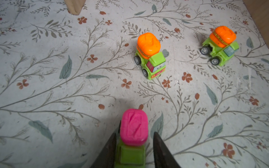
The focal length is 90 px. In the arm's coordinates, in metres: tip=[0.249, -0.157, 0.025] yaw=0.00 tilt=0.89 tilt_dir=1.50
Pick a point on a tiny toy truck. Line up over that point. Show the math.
Tiny toy truck: pixel (132, 155)
Spot straight below the gripper: (134, 138)
Offset right in the picture ≈ -0.003 m
Offset up in the picture ≈ -0.010 m
Picture right, in the arm's axes = (cos(yaw), sin(yaw)) = (cos(0.00), sin(0.00)) = (1.000, 0.000)
Picture up, in the arm's axes = (-sin(yaw), cos(yaw)) = (0.000, 1.000)
Move = offset right × picture right + offset up × picture up = -0.003 × (1.000, 0.000) + (-0.010) × (0.000, 1.000) = (-0.003, -0.010) m
Goal = tip + move = (0.249, -0.157) + (-0.003, -0.010) = (0.246, -0.167) m
Distance to move = √((-0.003)² + (-0.010)²) = 0.010 m
Already lined up (within 0.02 m)? 0.010 < 0.02, so yes
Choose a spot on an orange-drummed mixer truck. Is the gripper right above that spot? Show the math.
Orange-drummed mixer truck: pixel (150, 55)
Spot straight below the gripper: (134, 138)
Offset right in the picture ≈ 0.019 m
Offset up in the picture ≈ 0.087 m
Picture right, in the arm's axes = (cos(yaw), sin(yaw)) = (cos(0.00), sin(0.00)) = (1.000, 0.000)
Picture up, in the arm's axes = (-sin(yaw), cos(yaw)) = (0.000, 1.000)
Move = offset right × picture right + offset up × picture up = 0.019 × (1.000, 0.000) + 0.087 × (0.000, 1.000) = (0.019, 0.087) m
Goal = tip + move = (0.249, -0.157) + (0.019, 0.087) = (0.268, -0.070) m
Distance to move = √(0.019² + 0.087²) = 0.089 m
Lined up (within 0.02 m)? 0.089 ≥ 0.02, so no
